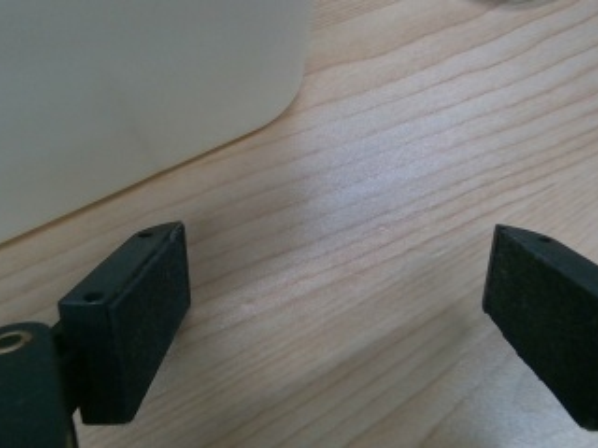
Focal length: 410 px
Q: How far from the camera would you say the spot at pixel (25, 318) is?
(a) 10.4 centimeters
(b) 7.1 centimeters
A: a
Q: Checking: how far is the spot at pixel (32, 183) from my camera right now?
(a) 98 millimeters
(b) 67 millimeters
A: a
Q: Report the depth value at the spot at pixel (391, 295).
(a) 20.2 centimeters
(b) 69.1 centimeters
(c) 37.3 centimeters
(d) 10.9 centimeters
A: d
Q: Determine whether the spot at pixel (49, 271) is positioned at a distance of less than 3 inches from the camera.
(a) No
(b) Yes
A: a
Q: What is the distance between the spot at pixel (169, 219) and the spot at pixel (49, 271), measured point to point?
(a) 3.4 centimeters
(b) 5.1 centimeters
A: a
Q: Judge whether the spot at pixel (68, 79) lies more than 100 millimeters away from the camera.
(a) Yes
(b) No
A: b
